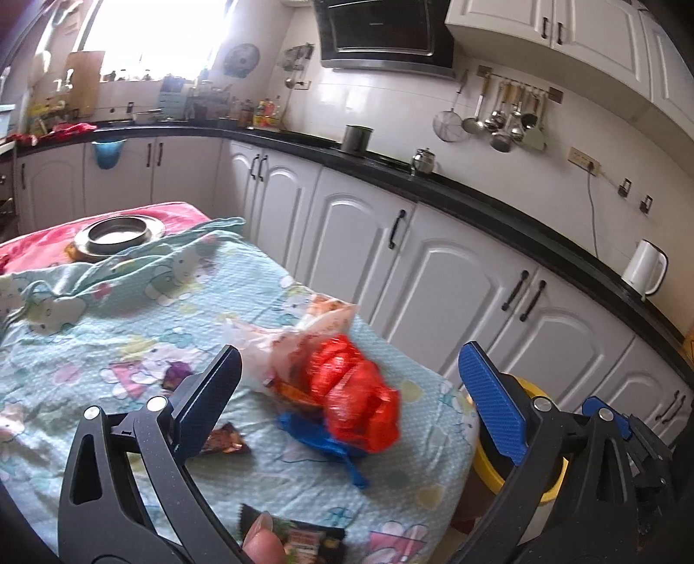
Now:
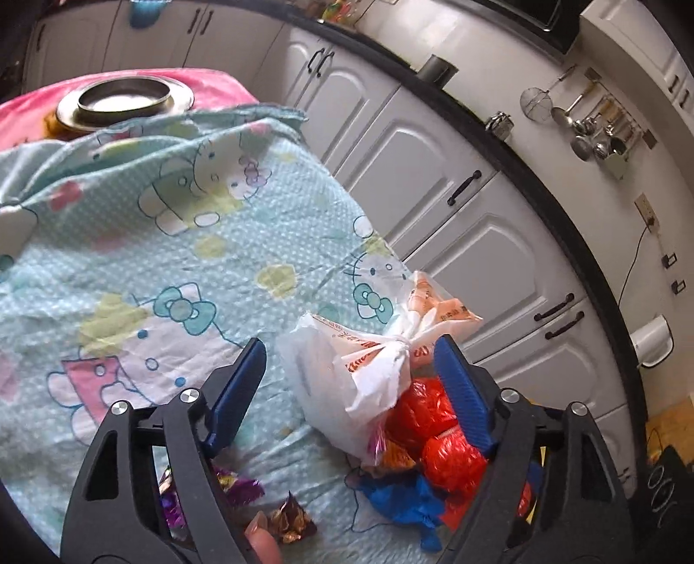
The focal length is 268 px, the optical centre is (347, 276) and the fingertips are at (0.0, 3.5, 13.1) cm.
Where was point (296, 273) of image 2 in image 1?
[239, 315]
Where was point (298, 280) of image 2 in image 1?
[240, 318]
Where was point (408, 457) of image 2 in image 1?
[309, 398]
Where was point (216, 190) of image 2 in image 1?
[188, 281]
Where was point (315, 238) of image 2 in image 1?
[251, 295]
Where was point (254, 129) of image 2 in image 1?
[205, 240]
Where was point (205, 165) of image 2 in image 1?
[179, 267]
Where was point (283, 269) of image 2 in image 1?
[231, 314]
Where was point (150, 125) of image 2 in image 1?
[141, 250]
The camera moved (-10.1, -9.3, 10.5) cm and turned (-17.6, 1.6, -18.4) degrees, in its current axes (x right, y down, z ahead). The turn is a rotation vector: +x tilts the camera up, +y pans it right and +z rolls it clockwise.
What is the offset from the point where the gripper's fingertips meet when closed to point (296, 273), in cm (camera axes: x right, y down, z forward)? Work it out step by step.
In image 1: (239, 315)
Lens distortion: small
Without the rotation = (239, 315) rotated by (17.6, -1.6, 18.4) degrees = (234, 194)
Shift in y = 194 - 273 = -79 px
Pixels from centre = 194 - 276 = -82 px
Depth = (focal length * move down - pixels from centre * move ahead) / shift = (268 * (-9.3) - (-82) * 10.5) / (-79) = (-2492.4 - (-861)) / (-79) = -1631.4 / (-79) = 20.7 cm
Right of the camera = (x - centre x) * depth / focal length = (296 - 347) * 20.7 / 268 = -3.9 cm
Down from the camera = (y - centre y) * depth / focal length = (273 - 276) * 20.7 / 268 = -0.2 cm
From the fingertips = (right, down, depth) - fingertips = (-3.9, -0.2, 20.7) - (0.0, 3.5, 13.1) = (-3.9, -3.7, 7.6) cm
Between the fingers? no
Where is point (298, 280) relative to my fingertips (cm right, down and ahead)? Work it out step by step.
In image 1: (240, 318)
Lens distortion: small
Without the rotation = (240, 318) rotated by (17.6, -1.6, 18.4) degrees = (235, 198)
Shift in y = 198 - 280 = -82 px
Pixels from centre = 198 - 276 = -78 px
Depth = (focal length * move down - pixels from centre * move ahead) / shift = (268 * (-9.3) - (-78) * 10.5) / (-82) = (-2492.4 - (-819)) / (-82) = -1673.4 / (-82) = 20.4 cm
Right of the camera = (x - centre x) * depth / focal length = (298 - 347) * 20.4 / 268 = -3.7 cm
Down from the camera = (y - centre y) * depth / focal length = (280 - 276) * 20.4 / 268 = 0.3 cm
From the fingertips = (right, down, depth) - fingertips = (-3.7, 0.3, 20.4) - (0.0, 3.5, 13.1) = (-3.7, -3.2, 7.3) cm
Between the fingers? no
